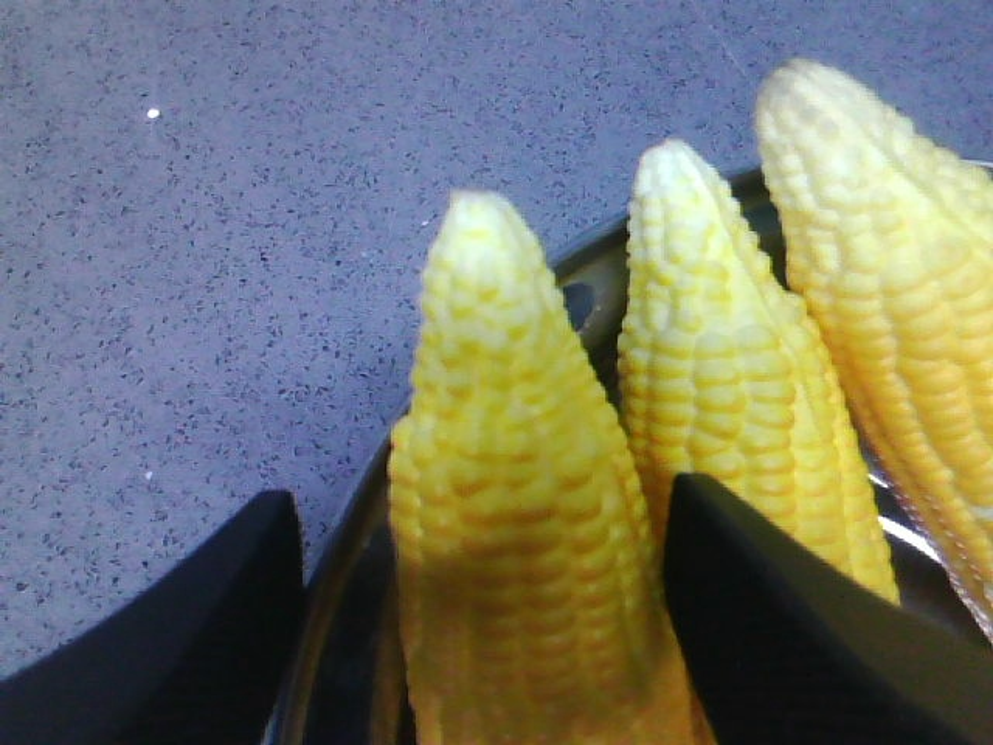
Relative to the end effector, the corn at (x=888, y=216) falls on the right.
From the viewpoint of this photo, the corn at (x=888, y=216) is 13 cm away.
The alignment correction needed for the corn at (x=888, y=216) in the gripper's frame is 7 cm right and 4 cm up.
